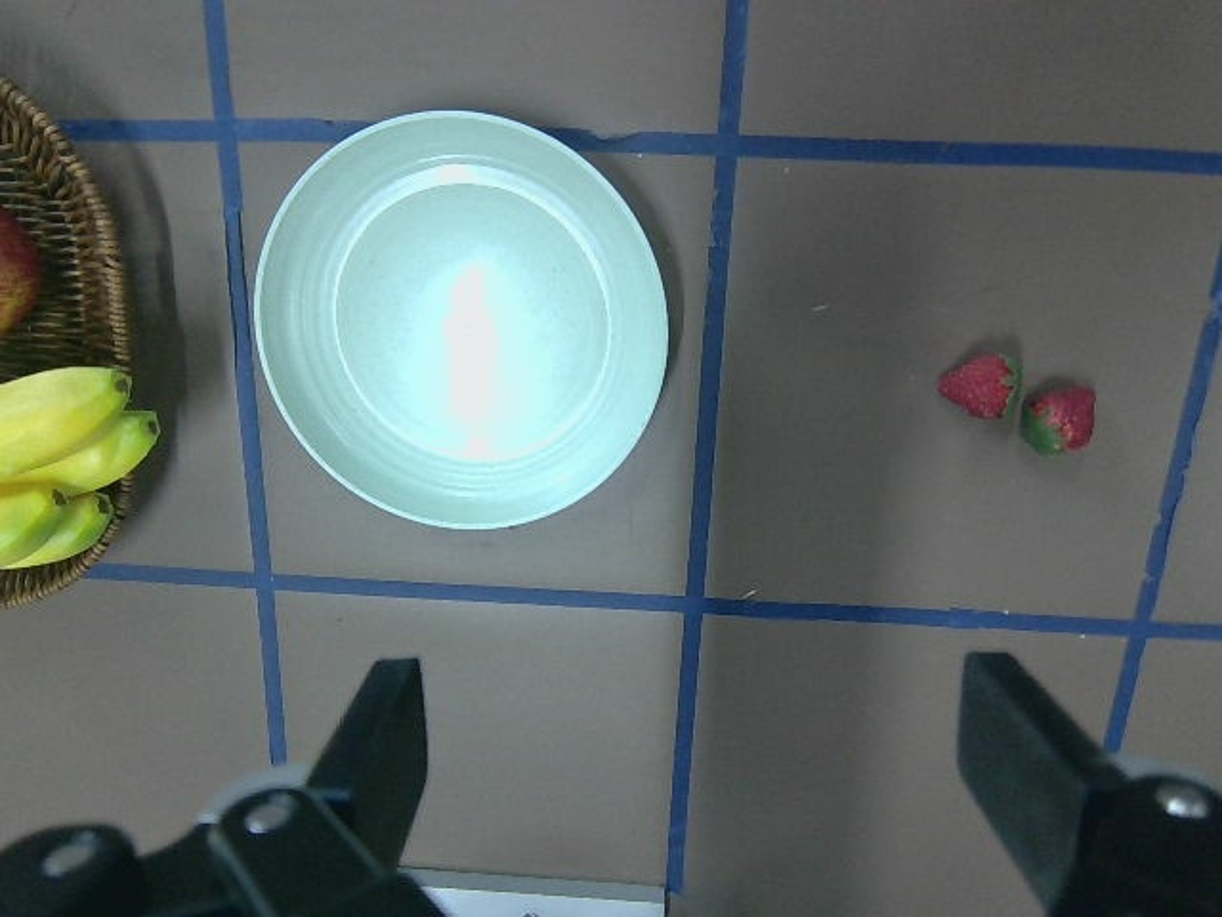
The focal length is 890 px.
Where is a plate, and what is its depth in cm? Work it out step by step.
Position in the image: (461, 300)
Edges: (461, 111), (461, 528)
Size in the image = 528 − 111 = 417 px
Real size ≈ 19.6 cm
Depth = focal length × real size / size in the image = 890 × 19.6 / 417 = 41.8 cm
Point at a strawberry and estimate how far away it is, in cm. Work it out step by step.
Position in the image: (986, 383)
Edges: (938, 385), (1020, 385)
Size in the image = 1020 − 938 = 82 px
Real size ≈ 3.7 cm
Depth = focal length × real size / size in the image = 890 × 3.7 / 82 = 40.2 cm
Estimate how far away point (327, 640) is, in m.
0.502
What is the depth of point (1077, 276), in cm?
42.4
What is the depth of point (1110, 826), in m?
0.100
